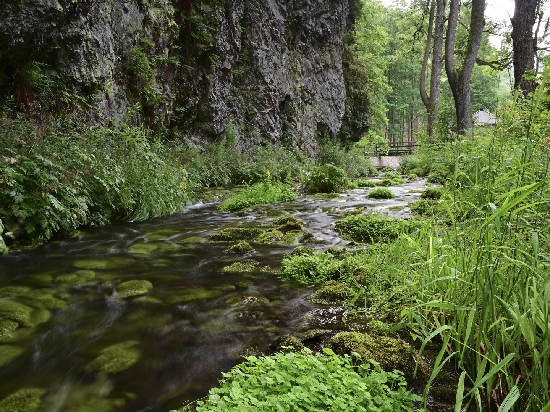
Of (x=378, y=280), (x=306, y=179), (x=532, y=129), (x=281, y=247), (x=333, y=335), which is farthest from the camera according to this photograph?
(x=306, y=179)

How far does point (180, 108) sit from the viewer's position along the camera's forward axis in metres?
12.5

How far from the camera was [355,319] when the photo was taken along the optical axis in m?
2.68

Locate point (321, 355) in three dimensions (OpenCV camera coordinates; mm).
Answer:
(257, 841, 1920)

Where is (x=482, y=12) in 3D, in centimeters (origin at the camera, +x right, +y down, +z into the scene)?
(826, -773, 1383)

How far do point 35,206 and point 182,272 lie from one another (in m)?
2.30

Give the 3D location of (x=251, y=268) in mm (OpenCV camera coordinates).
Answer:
(-278, 741, 4020)

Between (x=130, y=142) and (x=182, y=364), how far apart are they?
6.03m

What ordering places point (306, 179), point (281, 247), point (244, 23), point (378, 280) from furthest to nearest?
point (244, 23) → point (306, 179) → point (281, 247) → point (378, 280)

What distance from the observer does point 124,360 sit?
2.29m

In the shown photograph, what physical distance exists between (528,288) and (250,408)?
1521 mm

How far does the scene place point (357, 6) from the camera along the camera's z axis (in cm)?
2680

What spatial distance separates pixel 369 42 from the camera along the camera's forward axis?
27781 millimetres

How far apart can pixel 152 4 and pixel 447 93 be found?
4477 cm

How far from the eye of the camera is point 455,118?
1707 centimetres

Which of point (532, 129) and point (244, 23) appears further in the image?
point (244, 23)

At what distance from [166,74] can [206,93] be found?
222 centimetres

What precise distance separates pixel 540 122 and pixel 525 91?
232 inches

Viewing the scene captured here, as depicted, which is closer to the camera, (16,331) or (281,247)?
(16,331)

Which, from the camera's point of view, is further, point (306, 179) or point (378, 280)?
point (306, 179)

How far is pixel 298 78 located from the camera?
826 inches

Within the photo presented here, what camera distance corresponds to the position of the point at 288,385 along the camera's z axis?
161cm

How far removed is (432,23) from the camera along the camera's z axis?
2162 centimetres
